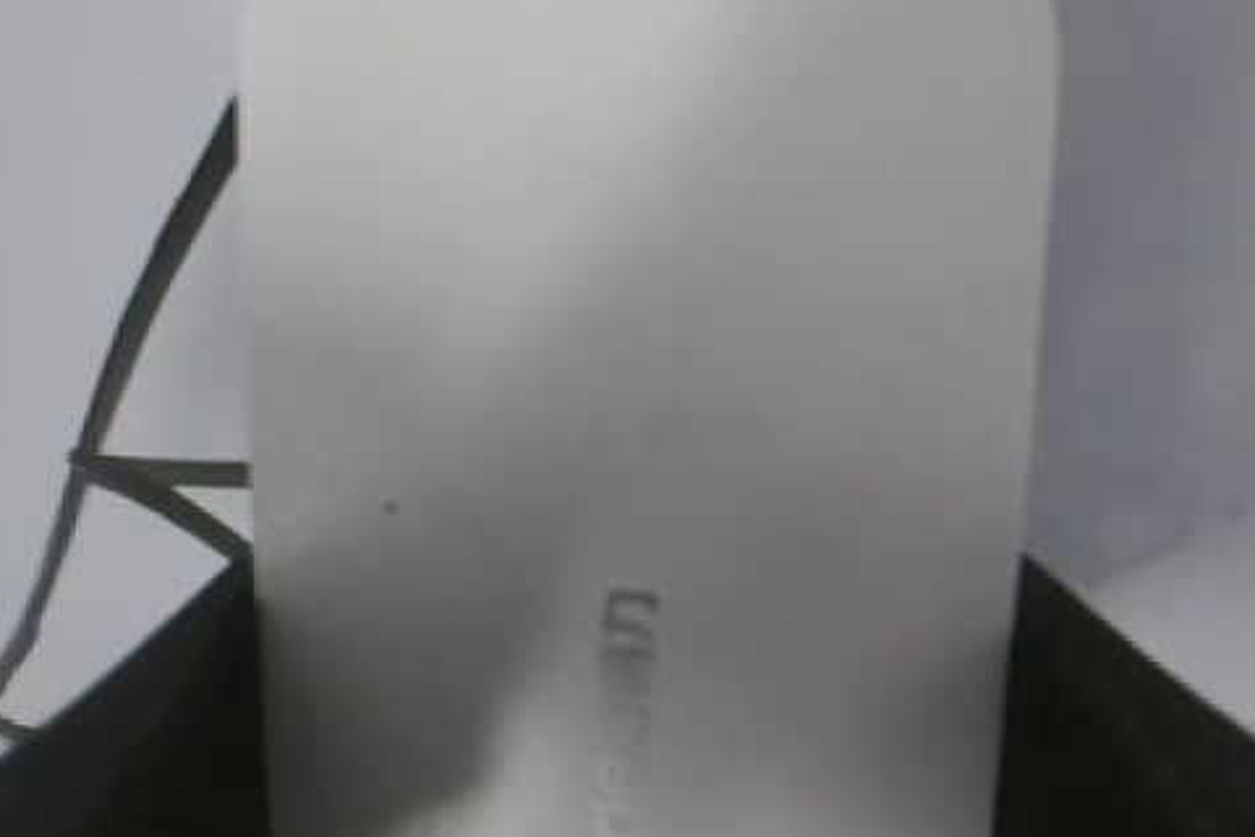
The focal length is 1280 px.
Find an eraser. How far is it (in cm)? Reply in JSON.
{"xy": [631, 440], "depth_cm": 9.7}
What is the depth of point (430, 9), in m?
0.093
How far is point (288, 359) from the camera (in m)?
0.099
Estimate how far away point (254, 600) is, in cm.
10.4
